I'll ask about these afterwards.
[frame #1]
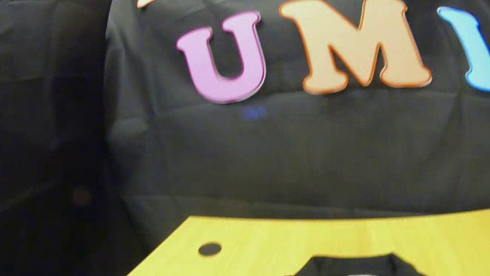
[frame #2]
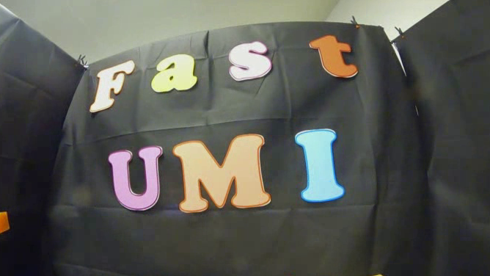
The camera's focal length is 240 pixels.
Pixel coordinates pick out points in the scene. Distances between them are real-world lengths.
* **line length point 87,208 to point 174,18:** 1643 mm
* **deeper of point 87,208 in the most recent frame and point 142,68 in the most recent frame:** Point 142,68 in the most recent frame
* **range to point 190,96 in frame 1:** 758 mm
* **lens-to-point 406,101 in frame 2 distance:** 881 mm
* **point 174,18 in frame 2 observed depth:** 1651 mm
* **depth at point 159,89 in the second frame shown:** 1071 mm
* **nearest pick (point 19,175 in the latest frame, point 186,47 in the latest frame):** Point 19,175 in the latest frame
